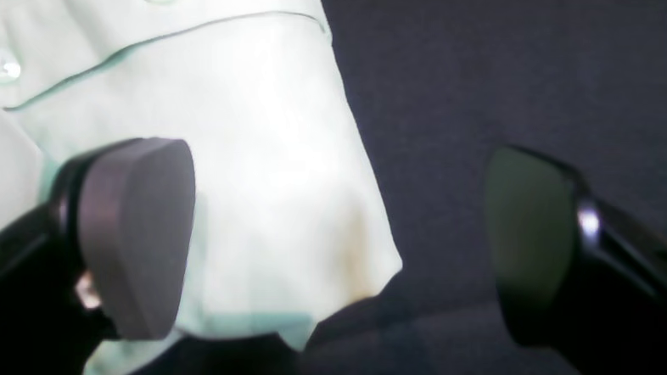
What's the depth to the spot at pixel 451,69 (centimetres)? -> 22 cm.
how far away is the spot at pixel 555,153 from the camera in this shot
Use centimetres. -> 23 cm.
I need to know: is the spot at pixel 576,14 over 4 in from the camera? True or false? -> True.
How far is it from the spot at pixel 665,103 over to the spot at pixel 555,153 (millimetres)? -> 70 mm.
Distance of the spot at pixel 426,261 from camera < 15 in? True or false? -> True.
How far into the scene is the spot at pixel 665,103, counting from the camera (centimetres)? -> 24 cm.
